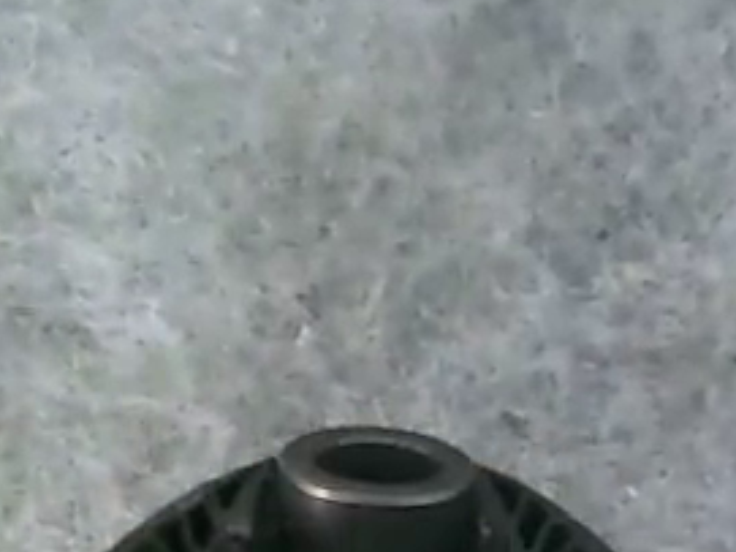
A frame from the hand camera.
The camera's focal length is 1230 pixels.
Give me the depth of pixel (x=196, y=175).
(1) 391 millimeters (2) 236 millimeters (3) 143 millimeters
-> (3) 143 millimeters
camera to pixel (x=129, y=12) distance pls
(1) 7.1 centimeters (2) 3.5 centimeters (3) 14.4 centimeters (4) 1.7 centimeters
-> (3) 14.4 centimeters
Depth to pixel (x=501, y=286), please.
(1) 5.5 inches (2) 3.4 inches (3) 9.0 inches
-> (1) 5.5 inches
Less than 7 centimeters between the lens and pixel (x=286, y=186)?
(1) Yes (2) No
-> (2) No
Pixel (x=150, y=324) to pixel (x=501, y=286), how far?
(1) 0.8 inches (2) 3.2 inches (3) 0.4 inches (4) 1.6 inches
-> (4) 1.6 inches
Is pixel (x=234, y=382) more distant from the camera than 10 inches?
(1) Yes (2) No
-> (2) No
